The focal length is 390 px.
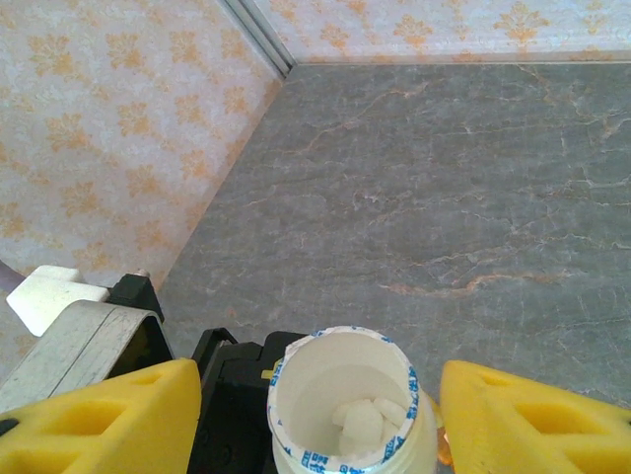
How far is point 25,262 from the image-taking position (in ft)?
1.740

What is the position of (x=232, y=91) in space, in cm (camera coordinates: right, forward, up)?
(-15.7, 69.3, 25.6)

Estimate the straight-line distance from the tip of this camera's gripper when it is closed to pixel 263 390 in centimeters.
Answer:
5.3

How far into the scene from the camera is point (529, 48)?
0.460 m

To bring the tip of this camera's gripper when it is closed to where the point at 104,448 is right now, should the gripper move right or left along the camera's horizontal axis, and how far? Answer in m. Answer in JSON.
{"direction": "left", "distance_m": 0.032}

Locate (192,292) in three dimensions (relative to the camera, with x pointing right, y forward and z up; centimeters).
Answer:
(-19.2, 58.2, -8.9)

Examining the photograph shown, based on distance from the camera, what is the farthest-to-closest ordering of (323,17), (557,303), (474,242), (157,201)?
(157,201), (323,17), (474,242), (557,303)

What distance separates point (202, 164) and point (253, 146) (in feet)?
0.339

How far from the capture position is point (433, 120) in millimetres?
491

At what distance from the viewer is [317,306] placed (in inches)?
18.06

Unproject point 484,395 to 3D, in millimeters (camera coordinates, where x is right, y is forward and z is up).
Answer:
(31, 72, -30)

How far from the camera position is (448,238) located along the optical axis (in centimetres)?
41.3

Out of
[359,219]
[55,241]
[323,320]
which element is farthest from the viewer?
[55,241]

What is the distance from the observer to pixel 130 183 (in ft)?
1.988

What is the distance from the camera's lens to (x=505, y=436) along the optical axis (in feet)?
0.207

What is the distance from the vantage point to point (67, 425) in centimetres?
6.7

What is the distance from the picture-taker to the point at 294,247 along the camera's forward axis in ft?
1.699

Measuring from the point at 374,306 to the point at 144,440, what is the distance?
37.1cm

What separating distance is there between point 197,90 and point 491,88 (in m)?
0.456

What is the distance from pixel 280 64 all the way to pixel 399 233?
454mm

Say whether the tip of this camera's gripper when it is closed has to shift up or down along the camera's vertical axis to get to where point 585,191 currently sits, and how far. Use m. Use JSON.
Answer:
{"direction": "up", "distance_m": 0.076}

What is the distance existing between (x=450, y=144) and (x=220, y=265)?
36.1 cm

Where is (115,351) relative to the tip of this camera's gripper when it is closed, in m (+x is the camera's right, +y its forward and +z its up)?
(-0.050, 0.000, 0.007)

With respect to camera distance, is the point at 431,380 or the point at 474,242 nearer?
the point at 431,380

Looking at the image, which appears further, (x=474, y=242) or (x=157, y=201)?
(x=157, y=201)

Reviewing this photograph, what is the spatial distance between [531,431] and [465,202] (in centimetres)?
38.6

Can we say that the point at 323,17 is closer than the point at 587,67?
No
